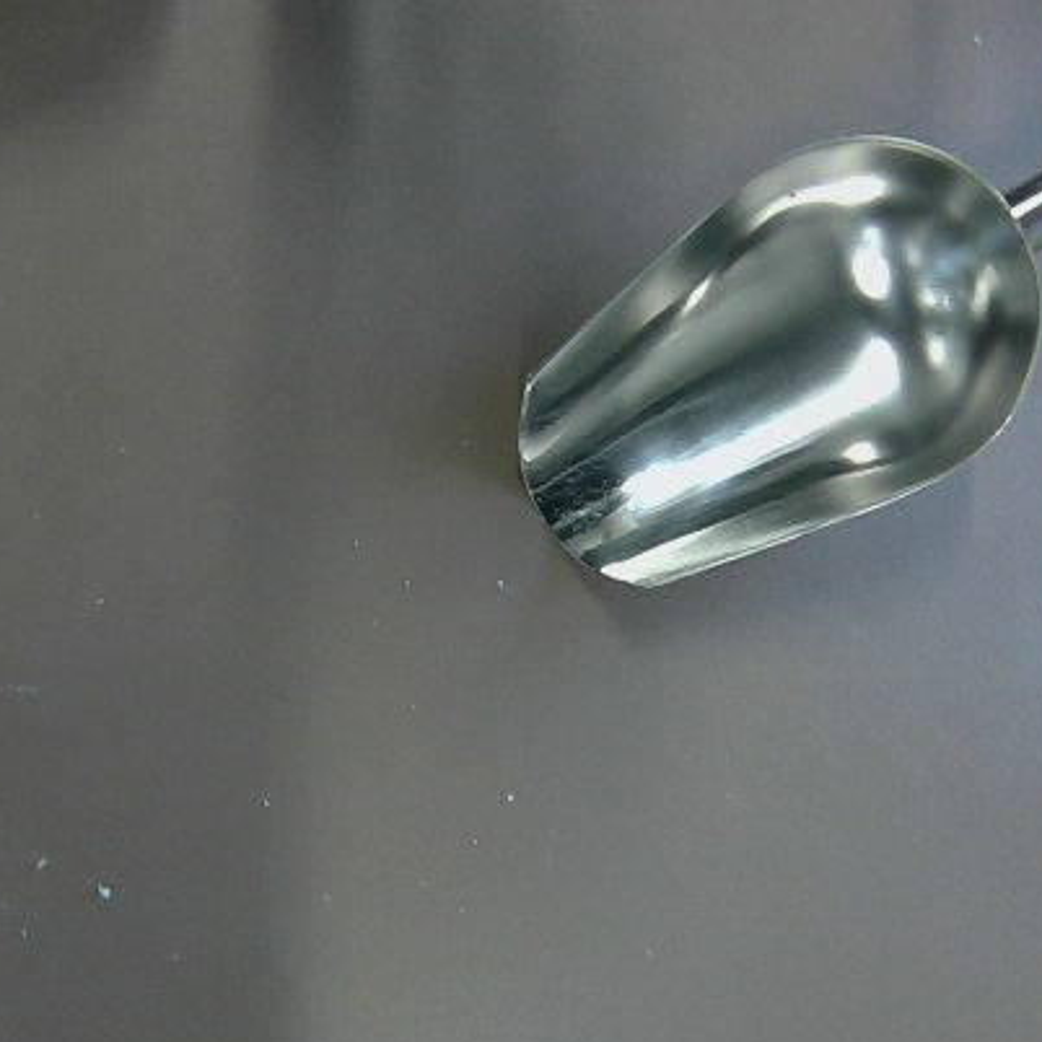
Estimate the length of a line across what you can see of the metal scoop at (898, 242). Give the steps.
Physical size ≈ 8.7 cm
Edges: (822, 145), (1020, 398)
Apparent size = √((1020 - 822)² + (398 - 145)²) = 321 px
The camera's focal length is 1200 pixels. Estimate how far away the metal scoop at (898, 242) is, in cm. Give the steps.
Distance = focal length · physical size / apparent size = 1200 · 8.7 / 321 = 32.5 cm
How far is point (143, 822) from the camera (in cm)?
34.3
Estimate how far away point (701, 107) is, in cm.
36.4
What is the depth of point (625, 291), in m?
0.332
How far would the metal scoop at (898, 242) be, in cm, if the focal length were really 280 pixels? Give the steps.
Distance = focal length · physical size / apparent size = 280 · 8.7 / 321 = 7.6 cm
